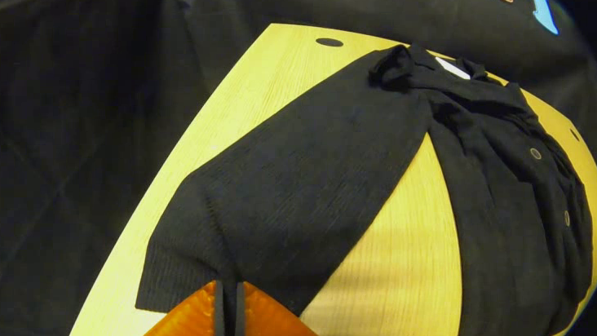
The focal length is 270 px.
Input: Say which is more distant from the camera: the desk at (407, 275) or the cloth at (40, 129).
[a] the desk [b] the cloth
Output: b
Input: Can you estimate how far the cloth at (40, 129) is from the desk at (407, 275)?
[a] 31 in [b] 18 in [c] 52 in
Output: b
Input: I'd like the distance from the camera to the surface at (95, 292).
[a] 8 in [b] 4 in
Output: b
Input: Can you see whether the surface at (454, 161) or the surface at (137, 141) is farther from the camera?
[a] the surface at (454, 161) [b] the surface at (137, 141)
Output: b
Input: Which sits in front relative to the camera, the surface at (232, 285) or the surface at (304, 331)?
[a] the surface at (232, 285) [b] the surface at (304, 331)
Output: b
